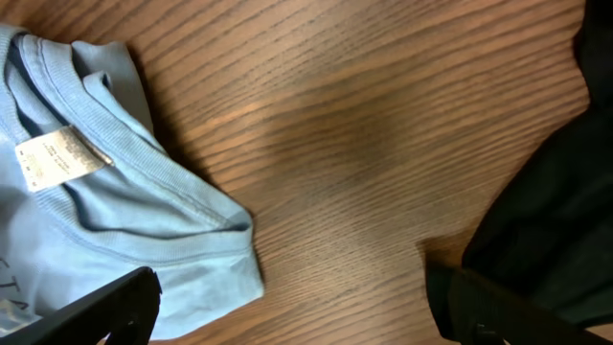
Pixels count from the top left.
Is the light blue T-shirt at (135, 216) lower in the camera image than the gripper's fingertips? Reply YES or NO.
NO

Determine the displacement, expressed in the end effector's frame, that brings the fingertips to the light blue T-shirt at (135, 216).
left by 11.4 cm; down by 4.3 cm; forward by 10.5 cm

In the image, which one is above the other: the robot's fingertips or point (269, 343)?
the robot's fingertips

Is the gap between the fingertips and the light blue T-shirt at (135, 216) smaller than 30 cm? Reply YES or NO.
YES

